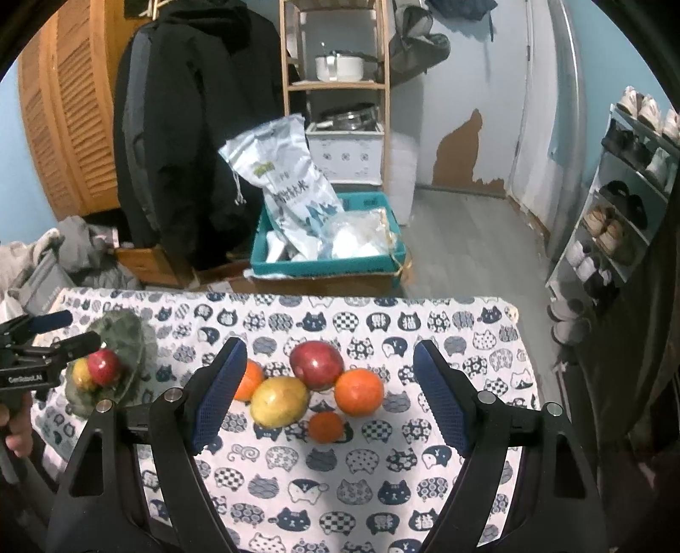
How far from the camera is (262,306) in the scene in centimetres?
44.3

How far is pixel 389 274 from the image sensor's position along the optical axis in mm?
586

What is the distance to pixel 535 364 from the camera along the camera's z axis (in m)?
0.680

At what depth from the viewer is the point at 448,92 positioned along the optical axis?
111.7cm

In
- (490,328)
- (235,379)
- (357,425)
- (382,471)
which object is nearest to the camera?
(235,379)

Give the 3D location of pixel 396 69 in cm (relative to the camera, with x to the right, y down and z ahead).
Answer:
(20.3, -61.7, 59.2)

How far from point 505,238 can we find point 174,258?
1604 millimetres

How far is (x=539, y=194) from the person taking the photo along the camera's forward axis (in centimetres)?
118.9

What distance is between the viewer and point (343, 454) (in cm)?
28.5

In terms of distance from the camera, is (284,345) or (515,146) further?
(515,146)

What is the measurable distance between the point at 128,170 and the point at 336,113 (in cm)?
67.0

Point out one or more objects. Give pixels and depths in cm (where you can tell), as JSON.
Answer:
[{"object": "yellow pear", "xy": [278, 402], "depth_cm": 28.4}, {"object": "yellow fruit", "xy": [82, 374]}, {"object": "red apple", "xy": [317, 365], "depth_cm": 32.1}, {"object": "cat-print cloth", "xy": [382, 468], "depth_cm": 26.6}, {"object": "shoe rack", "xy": [616, 213]}]

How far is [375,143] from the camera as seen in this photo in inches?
26.24

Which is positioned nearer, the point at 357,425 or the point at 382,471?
the point at 382,471

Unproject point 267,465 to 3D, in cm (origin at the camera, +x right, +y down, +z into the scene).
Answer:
(-7.9, 24.9, 27.1)

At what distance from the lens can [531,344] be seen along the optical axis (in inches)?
29.19

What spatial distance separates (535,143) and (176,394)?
188.3cm

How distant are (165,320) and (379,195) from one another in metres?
0.639
